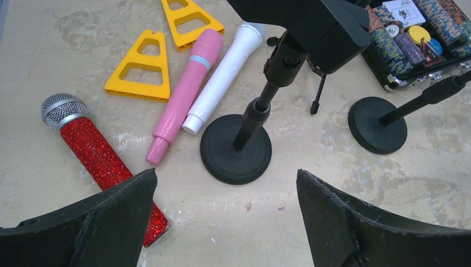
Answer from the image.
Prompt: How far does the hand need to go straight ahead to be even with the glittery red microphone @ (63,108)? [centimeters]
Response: 14.2 centimeters more.

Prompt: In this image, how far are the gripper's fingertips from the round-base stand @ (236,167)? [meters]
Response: That's about 0.198 meters.

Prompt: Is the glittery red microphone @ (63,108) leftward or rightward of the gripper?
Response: The glittery red microphone @ (63,108)? left.

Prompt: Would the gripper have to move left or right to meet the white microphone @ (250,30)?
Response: Right, that's it.

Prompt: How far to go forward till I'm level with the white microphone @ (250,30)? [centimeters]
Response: It's 31.6 centimeters.

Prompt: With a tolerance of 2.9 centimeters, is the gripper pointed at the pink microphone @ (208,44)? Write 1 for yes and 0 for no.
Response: 0

